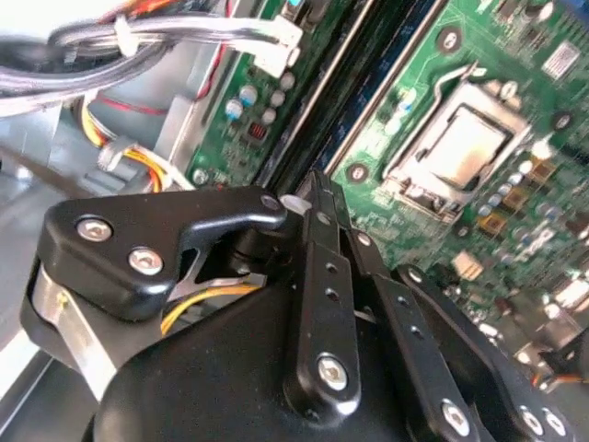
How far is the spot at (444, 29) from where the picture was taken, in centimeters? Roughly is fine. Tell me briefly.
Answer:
The spot at (444, 29) is at a depth of 16 cm.
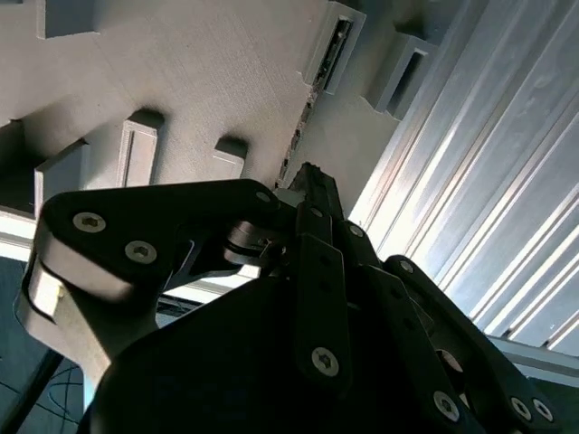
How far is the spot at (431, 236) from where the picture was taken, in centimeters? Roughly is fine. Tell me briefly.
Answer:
The spot at (431, 236) is at a depth of 24 cm.
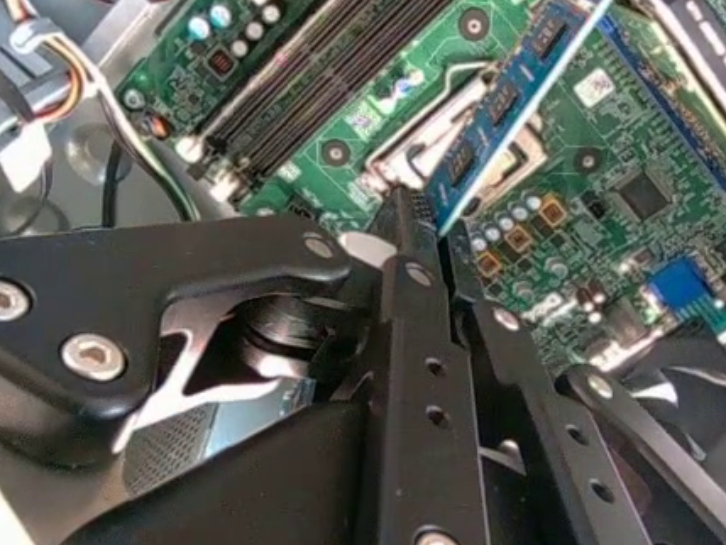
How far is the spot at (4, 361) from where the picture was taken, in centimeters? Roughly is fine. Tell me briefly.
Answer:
The spot at (4, 361) is at a depth of 7 cm.
